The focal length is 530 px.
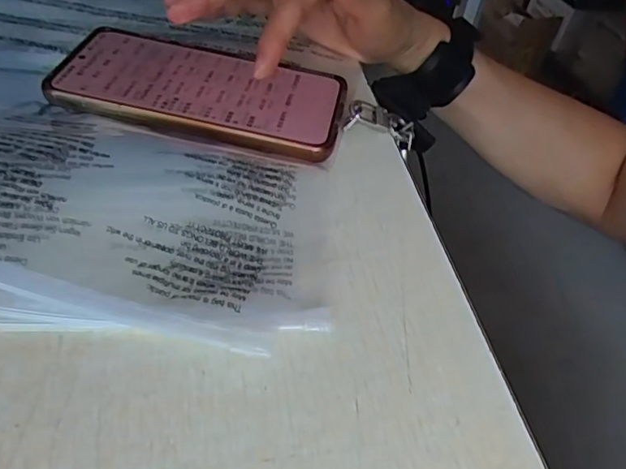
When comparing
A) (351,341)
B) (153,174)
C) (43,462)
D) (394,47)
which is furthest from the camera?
(394,47)

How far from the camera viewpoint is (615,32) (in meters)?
1.502

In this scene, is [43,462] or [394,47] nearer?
[43,462]

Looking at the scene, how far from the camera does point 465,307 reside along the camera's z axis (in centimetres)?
22.9

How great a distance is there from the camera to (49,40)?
1.088ft

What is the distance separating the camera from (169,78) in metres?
0.301

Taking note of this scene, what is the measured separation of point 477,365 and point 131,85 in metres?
0.228

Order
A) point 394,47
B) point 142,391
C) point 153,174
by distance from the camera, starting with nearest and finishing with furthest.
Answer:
point 142,391 < point 153,174 < point 394,47

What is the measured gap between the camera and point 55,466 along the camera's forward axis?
169 mm

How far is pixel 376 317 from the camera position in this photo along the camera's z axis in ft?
0.725

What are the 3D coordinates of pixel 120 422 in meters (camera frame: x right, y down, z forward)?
(-0.067, 0.065, 0.181)

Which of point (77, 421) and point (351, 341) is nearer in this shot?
point (77, 421)

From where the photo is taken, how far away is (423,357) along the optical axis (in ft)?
0.695

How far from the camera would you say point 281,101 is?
30.1 centimetres

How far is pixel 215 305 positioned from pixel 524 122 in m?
0.286

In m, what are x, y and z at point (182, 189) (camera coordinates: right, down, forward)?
(-0.060, -0.021, 0.241)

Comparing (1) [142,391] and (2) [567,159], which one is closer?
(1) [142,391]

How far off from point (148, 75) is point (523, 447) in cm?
26.3

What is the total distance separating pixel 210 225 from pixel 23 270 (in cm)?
7.6

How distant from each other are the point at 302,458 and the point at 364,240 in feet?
0.352

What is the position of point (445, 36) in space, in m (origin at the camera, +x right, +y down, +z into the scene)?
(0.088, -0.132, 0.354)

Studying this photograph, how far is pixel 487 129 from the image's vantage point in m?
0.391

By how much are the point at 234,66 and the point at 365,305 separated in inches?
6.95
